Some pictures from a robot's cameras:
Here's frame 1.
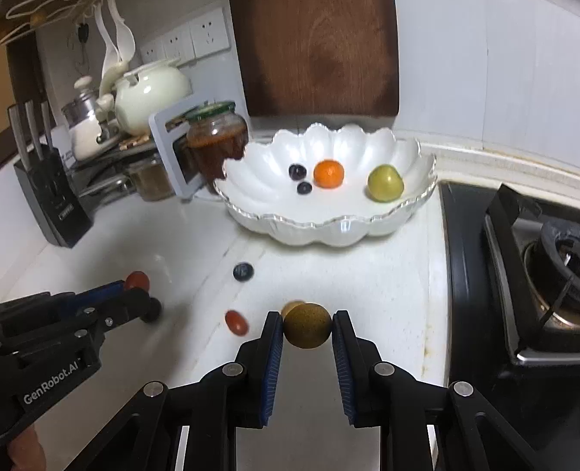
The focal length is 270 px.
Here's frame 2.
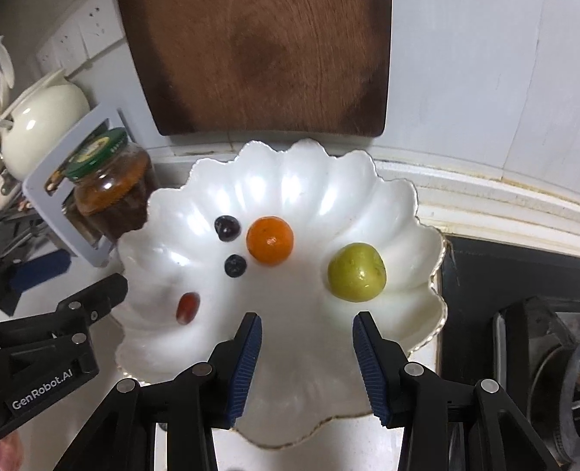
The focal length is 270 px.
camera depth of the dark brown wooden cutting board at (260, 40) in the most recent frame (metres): 0.184
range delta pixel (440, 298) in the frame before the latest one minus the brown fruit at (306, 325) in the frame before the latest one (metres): 0.107
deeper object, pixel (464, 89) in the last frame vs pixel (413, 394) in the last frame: pixel (464, 89) in the last frame
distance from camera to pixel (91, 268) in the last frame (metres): 0.308
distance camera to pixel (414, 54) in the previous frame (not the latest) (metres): 0.307
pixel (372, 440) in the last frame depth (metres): 0.149
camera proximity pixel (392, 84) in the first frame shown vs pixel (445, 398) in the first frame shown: pixel (445, 398) in the first frame shown
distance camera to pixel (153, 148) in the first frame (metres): 0.407
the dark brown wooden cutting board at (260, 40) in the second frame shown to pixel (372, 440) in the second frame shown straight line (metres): 0.335
